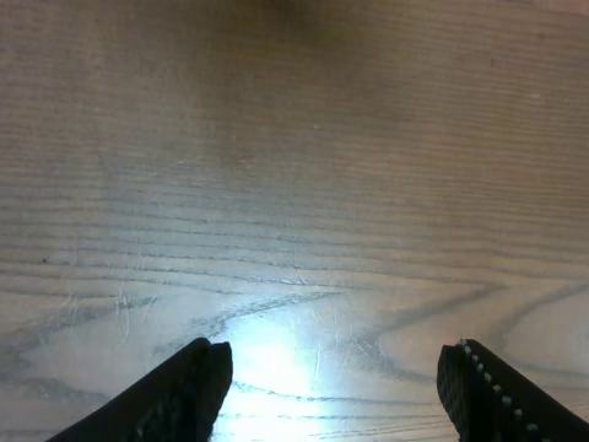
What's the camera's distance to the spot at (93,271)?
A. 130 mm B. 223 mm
B. 223 mm

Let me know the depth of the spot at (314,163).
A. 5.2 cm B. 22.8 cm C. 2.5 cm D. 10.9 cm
B. 22.8 cm

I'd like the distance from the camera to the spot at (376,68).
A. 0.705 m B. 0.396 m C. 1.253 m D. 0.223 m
D. 0.223 m

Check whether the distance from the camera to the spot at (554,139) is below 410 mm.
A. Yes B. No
A. Yes

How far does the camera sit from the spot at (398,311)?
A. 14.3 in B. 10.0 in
B. 10.0 in

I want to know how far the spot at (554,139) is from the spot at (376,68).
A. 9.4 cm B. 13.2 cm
B. 13.2 cm

